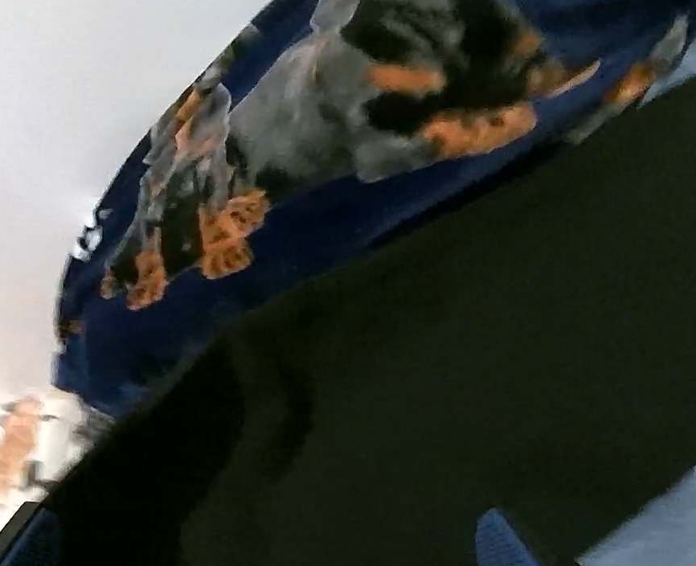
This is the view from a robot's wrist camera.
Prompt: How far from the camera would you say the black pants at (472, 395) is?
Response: 0.234 meters

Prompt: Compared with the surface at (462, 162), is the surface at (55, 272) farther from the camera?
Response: yes

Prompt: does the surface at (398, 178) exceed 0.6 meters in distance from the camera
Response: no

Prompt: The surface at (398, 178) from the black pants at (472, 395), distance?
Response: 0.125 meters

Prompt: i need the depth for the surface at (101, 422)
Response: 0.466 meters

